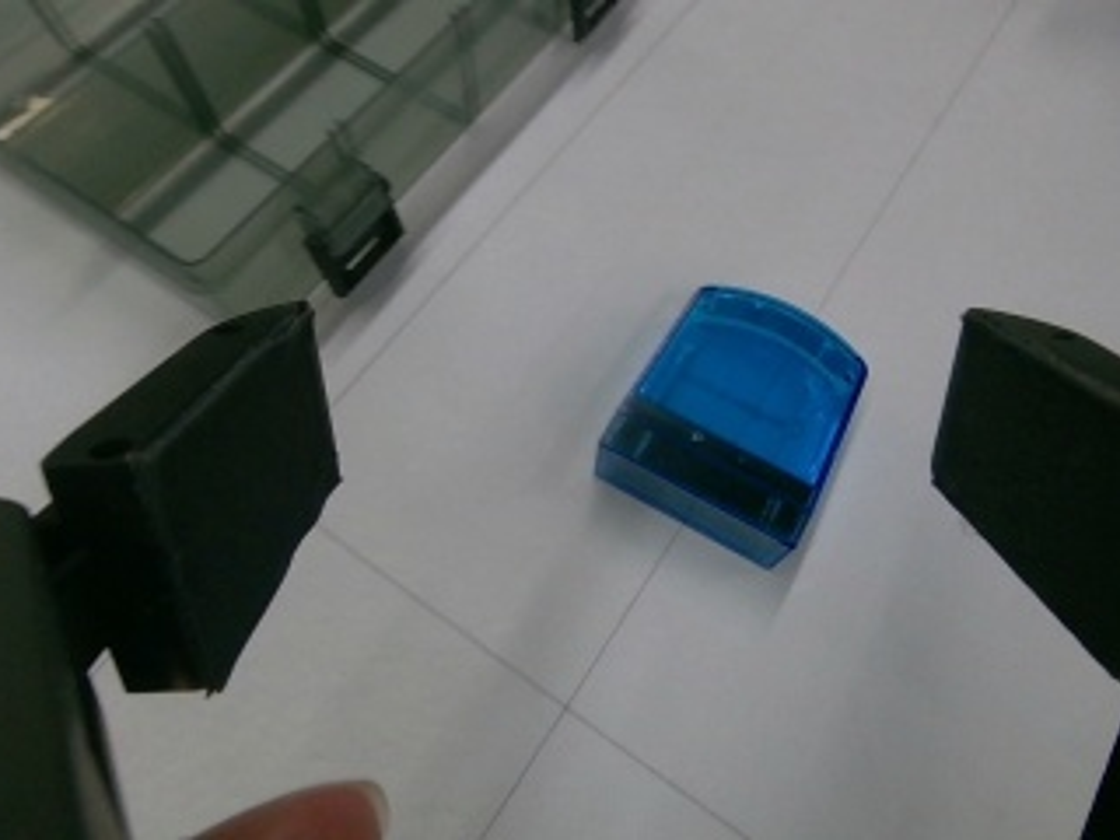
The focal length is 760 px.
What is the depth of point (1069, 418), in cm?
7.8
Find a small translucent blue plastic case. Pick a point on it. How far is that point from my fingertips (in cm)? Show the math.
Where the fingertips would meet: pixel (618, 387), depth ~ 10.8 cm
Small translucent blue plastic case: pixel (722, 442), depth ~ 17.8 cm
Forward = object depth - fingertip depth = 17.8 - 10.8 = 7.0 cm
Right of the fingertips ~ 2.7 cm
Down from the fingertips ~ 1.0 cm
Straight-line distance = sqrt(forward**2 + right**2 + down**2) = sqrt(7.0**2 + 2.7**2 + 1.0**2) = 7.6 cm
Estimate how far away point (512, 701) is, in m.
0.173
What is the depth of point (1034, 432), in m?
0.083
